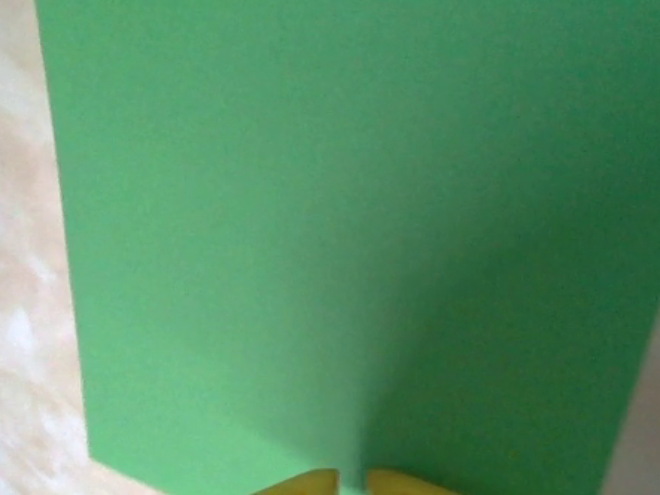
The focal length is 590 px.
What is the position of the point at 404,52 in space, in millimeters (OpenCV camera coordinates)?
(9, -22, 68)

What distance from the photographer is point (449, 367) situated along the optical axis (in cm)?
7.9

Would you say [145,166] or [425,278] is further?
[145,166]

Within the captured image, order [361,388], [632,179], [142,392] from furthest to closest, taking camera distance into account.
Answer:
[142,392]
[361,388]
[632,179]

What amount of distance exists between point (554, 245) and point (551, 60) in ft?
0.066

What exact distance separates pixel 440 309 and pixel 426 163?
0.063 feet

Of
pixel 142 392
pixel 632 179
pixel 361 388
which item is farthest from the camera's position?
pixel 142 392

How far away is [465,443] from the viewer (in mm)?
82

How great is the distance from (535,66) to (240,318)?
59 mm

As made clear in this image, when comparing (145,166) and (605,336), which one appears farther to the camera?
(145,166)

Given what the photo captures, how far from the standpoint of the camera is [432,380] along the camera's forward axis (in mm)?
81

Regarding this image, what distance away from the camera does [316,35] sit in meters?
0.073

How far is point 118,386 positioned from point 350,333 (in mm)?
62

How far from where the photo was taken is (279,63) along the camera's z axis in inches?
3.05

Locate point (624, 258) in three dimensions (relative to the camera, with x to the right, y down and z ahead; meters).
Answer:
(0.032, 0.001, 0.063)

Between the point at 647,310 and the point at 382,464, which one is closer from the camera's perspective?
the point at 647,310

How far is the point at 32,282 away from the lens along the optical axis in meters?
0.126

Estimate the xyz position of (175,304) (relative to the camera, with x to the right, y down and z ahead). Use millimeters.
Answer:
(-27, 10, 104)

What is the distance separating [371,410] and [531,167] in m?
0.044

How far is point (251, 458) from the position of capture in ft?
0.352

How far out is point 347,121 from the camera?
75 mm

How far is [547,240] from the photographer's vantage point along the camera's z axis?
0.066 m

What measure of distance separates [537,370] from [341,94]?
1.67 inches
